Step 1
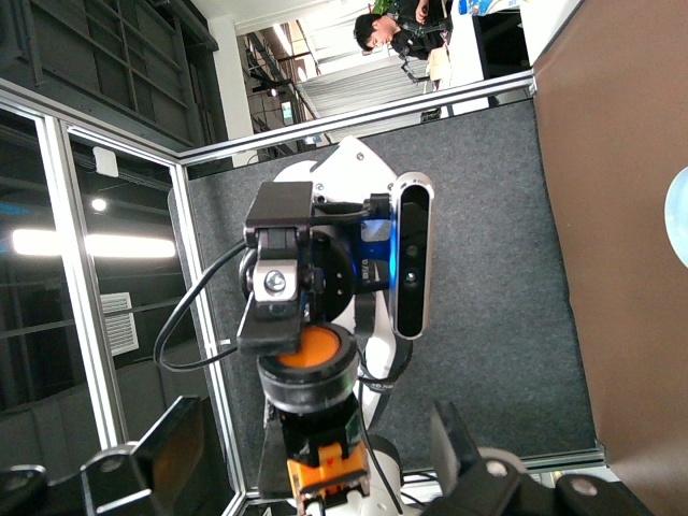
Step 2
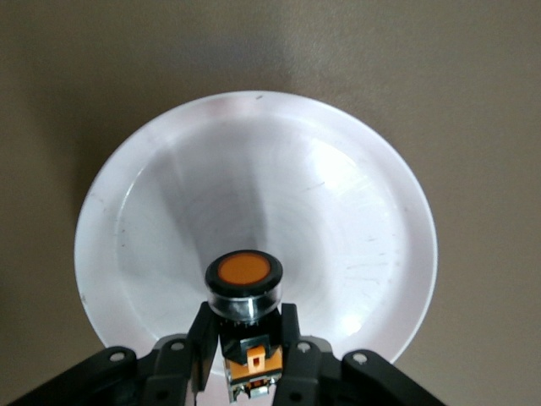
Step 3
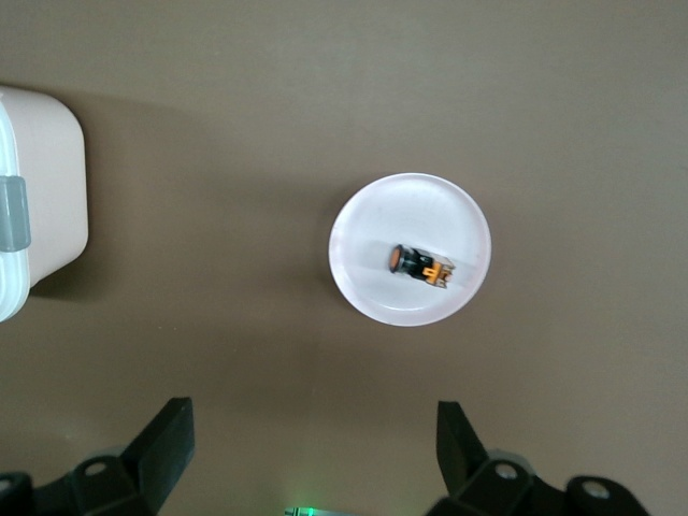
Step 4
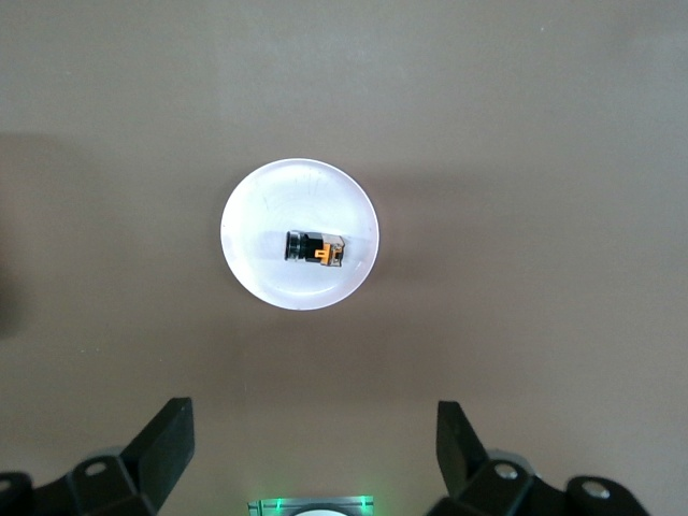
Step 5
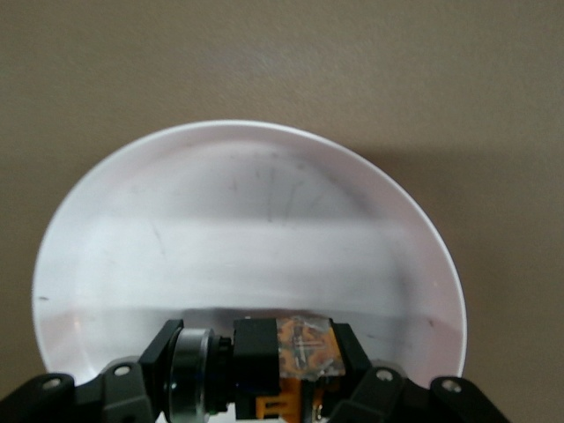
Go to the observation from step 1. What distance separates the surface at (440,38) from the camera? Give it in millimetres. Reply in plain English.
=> By my estimate, the surface at (440,38) is 2536 mm from the camera.
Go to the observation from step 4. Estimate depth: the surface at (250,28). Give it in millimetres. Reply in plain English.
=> The range from the camera to the surface at (250,28) is 430 mm.
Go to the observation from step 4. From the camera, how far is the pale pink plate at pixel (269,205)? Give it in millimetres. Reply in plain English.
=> The distance from the camera to the pale pink plate at pixel (269,205) is 489 mm.
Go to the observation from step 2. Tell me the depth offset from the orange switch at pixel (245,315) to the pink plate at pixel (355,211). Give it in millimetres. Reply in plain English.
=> From the viewpoint, the pink plate at pixel (355,211) is farther than the orange switch at pixel (245,315) by approximately 38 mm.
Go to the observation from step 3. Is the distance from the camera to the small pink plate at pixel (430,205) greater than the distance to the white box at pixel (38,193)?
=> yes
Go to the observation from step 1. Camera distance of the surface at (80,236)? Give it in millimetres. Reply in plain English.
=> The estimated depth of the surface at (80,236) from the camera is 894 mm.
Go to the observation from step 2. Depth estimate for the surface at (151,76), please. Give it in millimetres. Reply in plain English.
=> By my estimate, the surface at (151,76) is 158 mm from the camera.
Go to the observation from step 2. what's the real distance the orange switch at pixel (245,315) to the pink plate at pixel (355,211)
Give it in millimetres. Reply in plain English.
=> Measured in 3D, the distance from the orange switch at pixel (245,315) to the pink plate at pixel (355,211) is 80 mm.
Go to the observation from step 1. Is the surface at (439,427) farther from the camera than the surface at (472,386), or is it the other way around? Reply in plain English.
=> Between the surface at (439,427) and the surface at (472,386), the more distant from the lens is the surface at (472,386).
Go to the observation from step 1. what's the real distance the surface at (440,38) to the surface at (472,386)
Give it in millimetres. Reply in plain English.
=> A straight line from the surface at (440,38) to the surface at (472,386) would be 2132 mm long.
